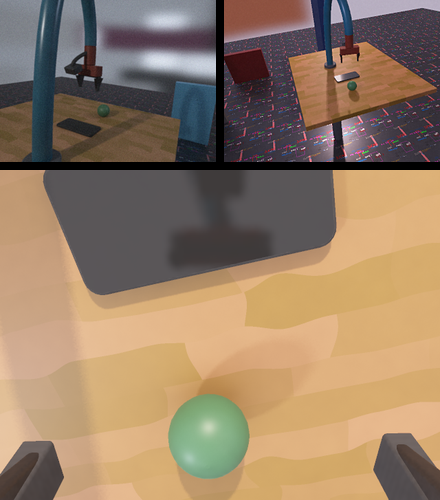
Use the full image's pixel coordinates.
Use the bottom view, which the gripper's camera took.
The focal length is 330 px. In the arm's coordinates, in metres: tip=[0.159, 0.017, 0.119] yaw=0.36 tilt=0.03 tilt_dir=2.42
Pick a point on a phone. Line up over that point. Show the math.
Phone: pixel (186, 220)
Going straight down, the gripper lands at: (220, 297)
Gap right in the picture ≈ -0.019 m
Gap up in the picture ≈ 0.050 m
Picture right, in the arm's axes = (cos(yaw), sin(yaw)) = (cos(0.36), sin(0.36)) = (0.936, 0.352)
Picture up, in the arm's axes = (-sin(yaw), cos(yaw)) = (-0.352, 0.936)
Move = gap right × picture right + gap up × picture up = -0.019 × (0.936, 0.352) + 0.050 × (-0.352, 0.936) = (-0.035, 0.040) m
New position = tip + move = (0.159, 0.017) + (-0.035, 0.040) = (0.124, 0.057) m
Length of the move = √((-0.035)² + 0.040²) = 0.053 m
Lined up to begin with (within 0.02 m)? 0.053 ≥ 0.02, so no
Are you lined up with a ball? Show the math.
Ball: pixel (208, 436)
Going straight down, the gripper lands at: (220, 297)
Gap right in the picture ≈ -0.008 m
Gap up in the picture ≈ -0.073 m
Picture right, in the arm's axes = (cos(yaw), sin(yaw)) = (cos(0.36), sin(0.36)) = (0.936, 0.352)
Picture up, in the arm's axes = (-sin(yaw), cos(yaw)) = (-0.352, 0.936)
Move = gap right × picture right + gap up × picture up = -0.008 × (0.936, 0.352) + (-0.073) × (-0.352, 0.936) = (0.018, -0.071) m
New position = tip + move = (0.159, 0.017) + (0.018, -0.071) = (0.177, -0.054) m
Length of the move = √(0.018² + (-0.071)²) = 0.073 m
Lined up (within 0.02 m)? 0.073 ≥ 0.02, so no
